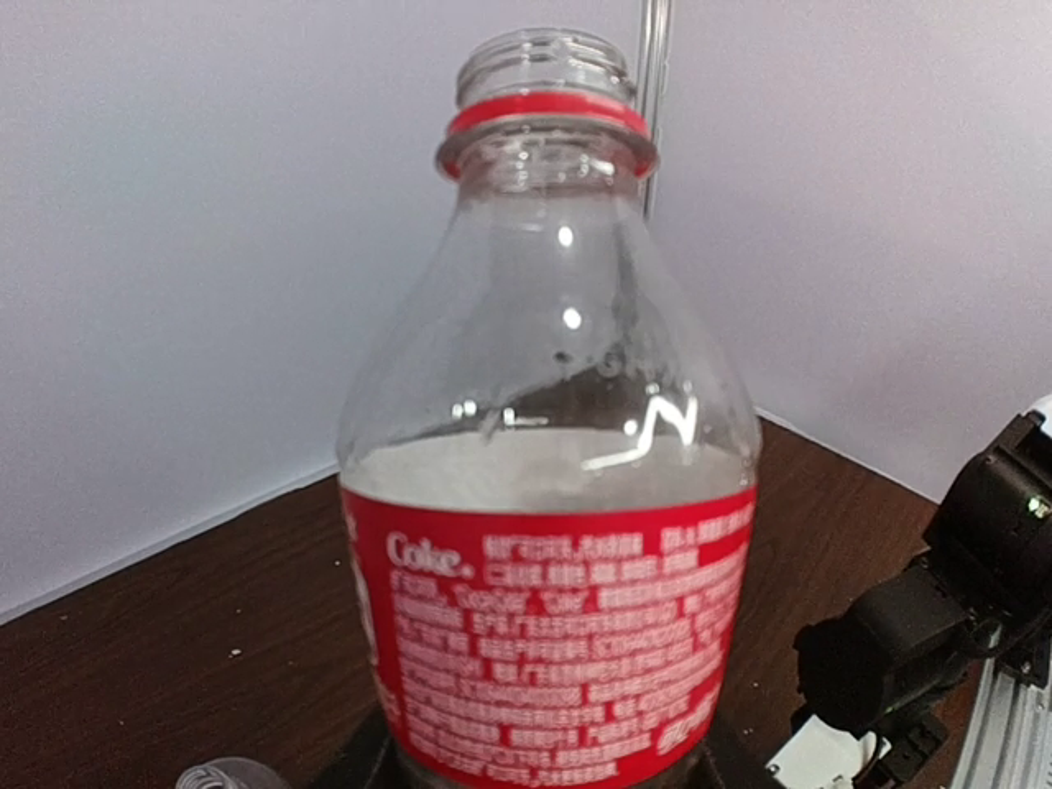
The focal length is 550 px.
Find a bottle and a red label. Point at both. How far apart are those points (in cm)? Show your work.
Bottle: pixel (549, 431), depth ≈ 5.1 cm
Red label: pixel (549, 648), depth ≈ 4.8 cm
Offset across the image ≈ 2.0 cm
Depth offset = 5.1 − 4.8 = 0.3 cm
Total distance = √(offset across the image² + depth offset²) = √(2.0² + 0.3²) = 2.0 cm
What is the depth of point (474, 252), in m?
0.062
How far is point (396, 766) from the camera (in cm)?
6.3
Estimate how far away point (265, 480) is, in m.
0.592
